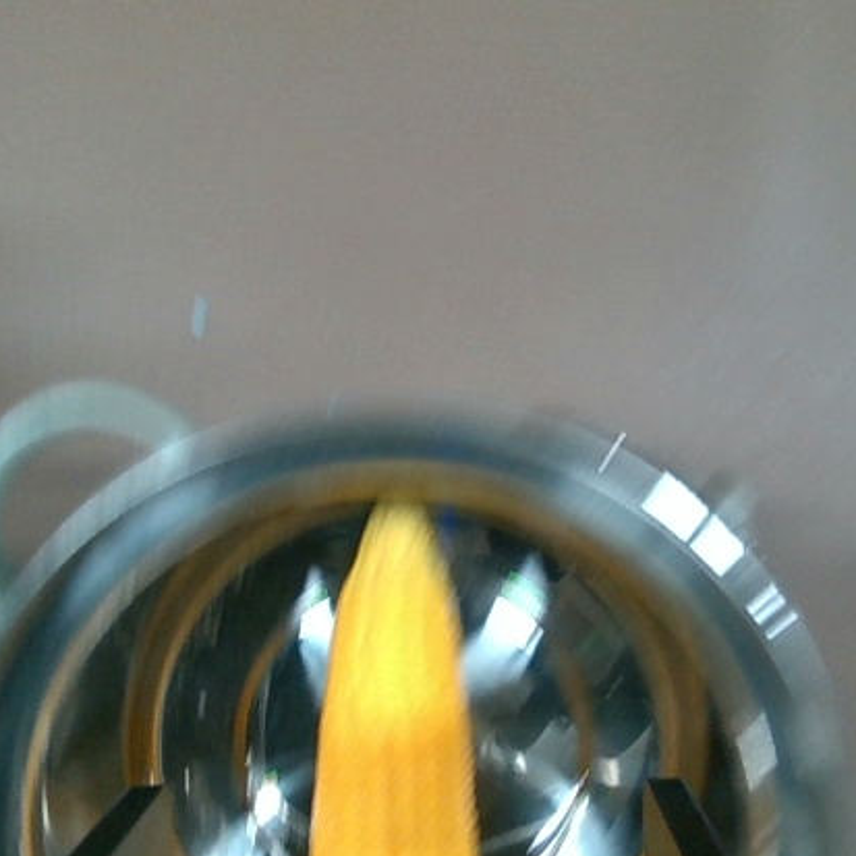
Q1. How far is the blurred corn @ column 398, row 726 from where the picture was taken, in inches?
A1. approx. 7.2 in

